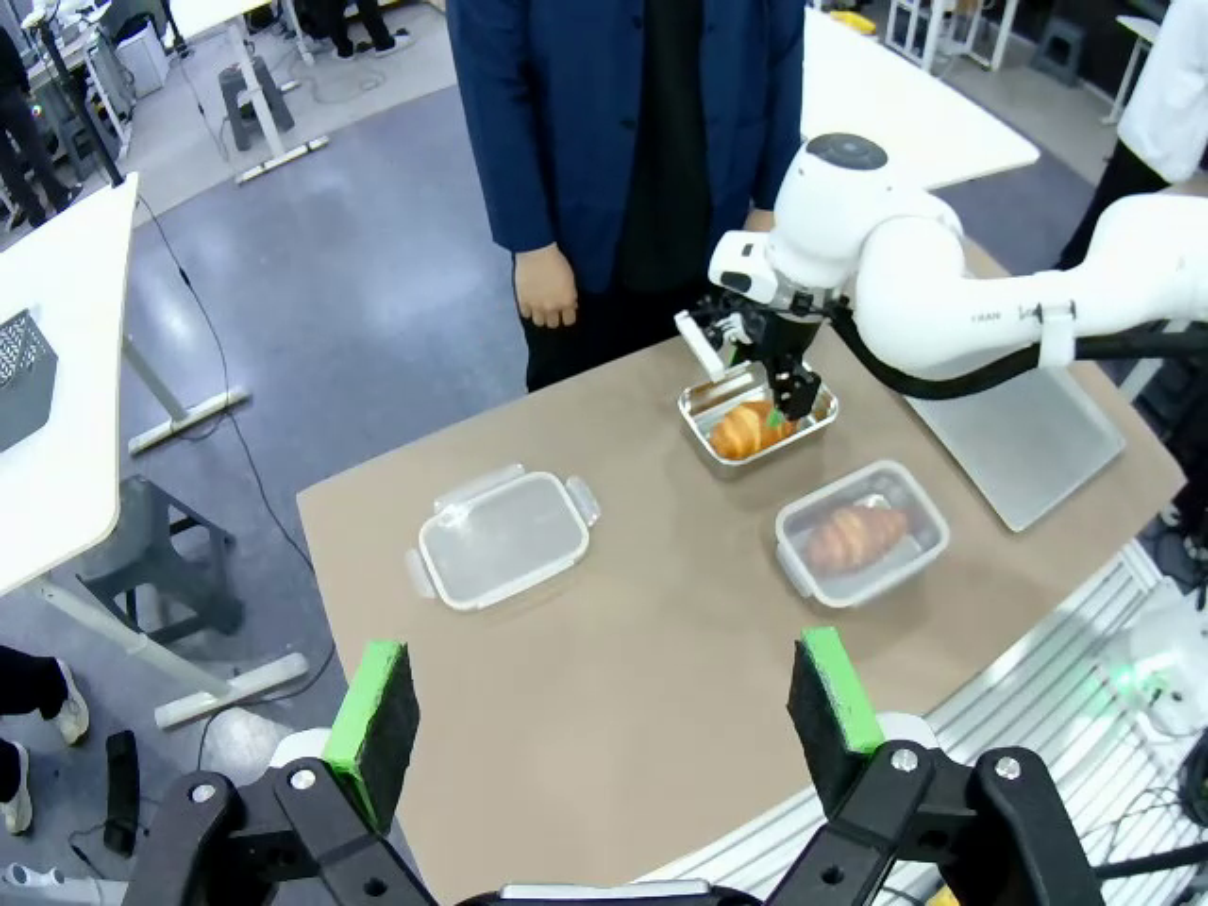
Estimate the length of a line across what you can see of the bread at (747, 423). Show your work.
True span ≈ 6.0 cm
Edge pixels: (738, 406), (761, 449)
Apparent span = √((761 - 738)² + (449 - 406)²) = 49 px
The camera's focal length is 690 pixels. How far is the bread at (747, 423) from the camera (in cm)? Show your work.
Depth = focal length × true span / apparent span = 690 × 6.0 / 49 = 84.5 cm
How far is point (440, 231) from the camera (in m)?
2.482
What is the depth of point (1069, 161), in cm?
276.5
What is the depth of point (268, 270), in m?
2.430
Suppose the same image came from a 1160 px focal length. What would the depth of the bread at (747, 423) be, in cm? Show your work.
Depth = focal length × true span / apparent span = 1160 × 6.0 / 49 = 142.0 cm
